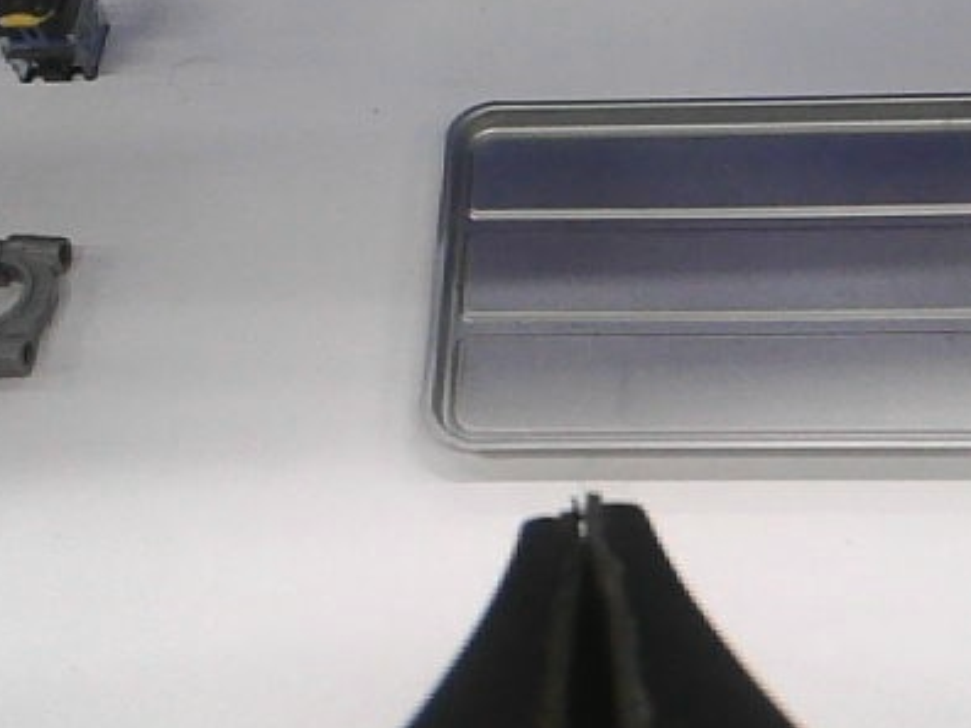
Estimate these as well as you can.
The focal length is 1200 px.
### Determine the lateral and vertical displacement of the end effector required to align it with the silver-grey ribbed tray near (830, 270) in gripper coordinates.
Right 8.5cm, down 7.2cm

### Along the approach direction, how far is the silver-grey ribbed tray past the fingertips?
28.7cm

